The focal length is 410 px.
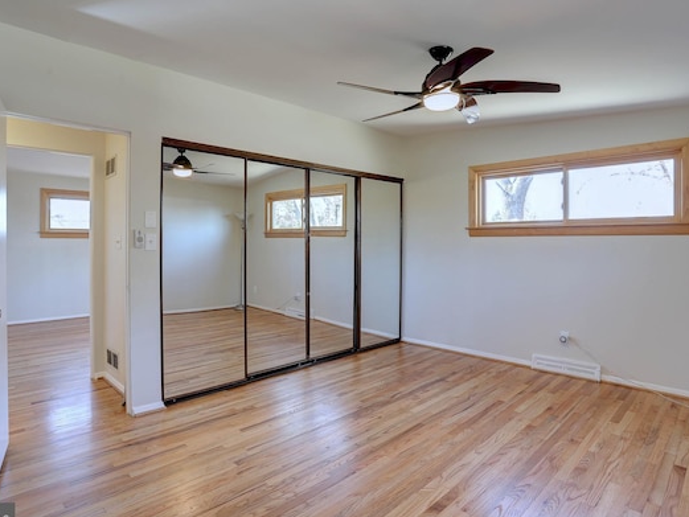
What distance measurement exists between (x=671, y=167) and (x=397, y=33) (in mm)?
2736

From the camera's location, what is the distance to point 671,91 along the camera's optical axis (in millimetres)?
3072

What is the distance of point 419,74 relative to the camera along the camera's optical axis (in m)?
2.98

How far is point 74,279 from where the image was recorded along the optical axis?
266 inches

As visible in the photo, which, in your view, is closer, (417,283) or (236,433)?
(236,433)

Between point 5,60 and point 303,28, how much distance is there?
1753 millimetres

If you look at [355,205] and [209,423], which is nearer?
[209,423]

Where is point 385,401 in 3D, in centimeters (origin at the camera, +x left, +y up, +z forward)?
(-32, -112, 326)

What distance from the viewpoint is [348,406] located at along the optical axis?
10.3ft

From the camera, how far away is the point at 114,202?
338 cm

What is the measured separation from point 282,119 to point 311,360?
2359 millimetres

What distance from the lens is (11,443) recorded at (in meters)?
2.56

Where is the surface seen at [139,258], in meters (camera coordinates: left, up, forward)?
(1.48, 0.00, 2.97)

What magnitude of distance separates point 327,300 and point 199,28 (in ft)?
9.23

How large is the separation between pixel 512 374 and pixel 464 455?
5.70 feet

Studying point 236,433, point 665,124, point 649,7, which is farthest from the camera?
point 665,124

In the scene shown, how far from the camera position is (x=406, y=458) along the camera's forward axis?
2.42 meters

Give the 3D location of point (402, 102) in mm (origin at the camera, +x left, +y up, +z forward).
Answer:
(-514, 1379, 3603)

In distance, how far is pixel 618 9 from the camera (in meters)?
2.06

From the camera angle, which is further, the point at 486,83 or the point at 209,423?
the point at 209,423

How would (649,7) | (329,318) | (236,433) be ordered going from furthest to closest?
(329,318)
(236,433)
(649,7)

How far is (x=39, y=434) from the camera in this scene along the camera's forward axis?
2.68 m

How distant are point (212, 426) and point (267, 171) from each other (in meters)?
2.14
